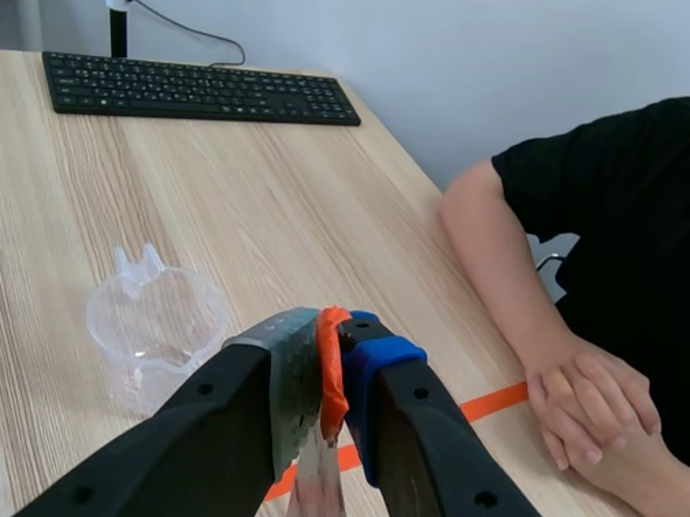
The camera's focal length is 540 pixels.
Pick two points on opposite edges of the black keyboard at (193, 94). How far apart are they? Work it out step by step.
Real span: about 41.0 cm
Endpoints: (49, 82), (353, 108)
Span in pixels = sqrt((353 - 49)^2 + (108 - 82)^2) = 305 px
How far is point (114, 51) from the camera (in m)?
0.775
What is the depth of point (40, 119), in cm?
60.6
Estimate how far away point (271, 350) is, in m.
0.103
